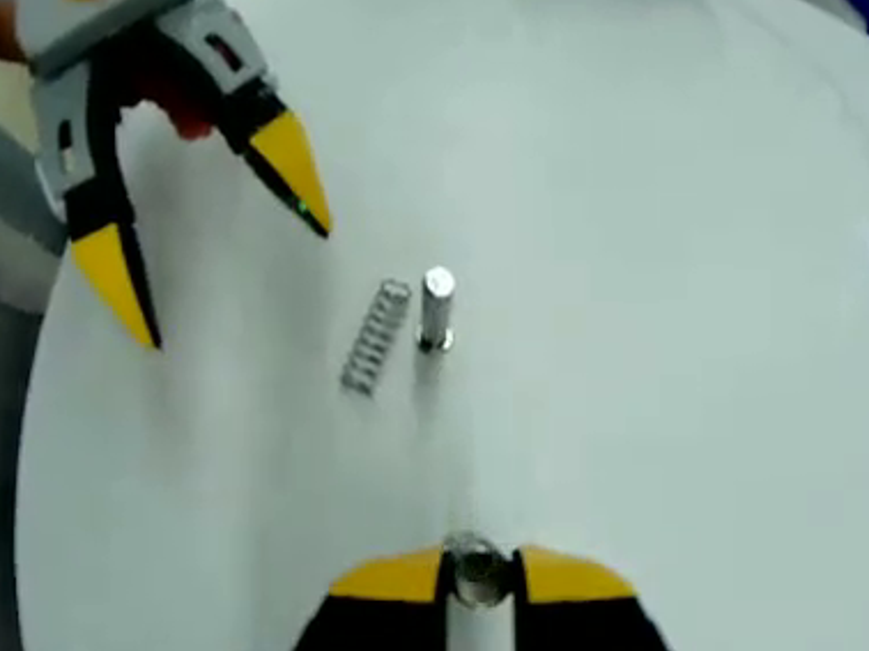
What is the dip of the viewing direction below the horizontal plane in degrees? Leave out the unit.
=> 68
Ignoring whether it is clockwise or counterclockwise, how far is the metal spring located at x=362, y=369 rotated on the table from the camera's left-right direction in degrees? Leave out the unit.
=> 69
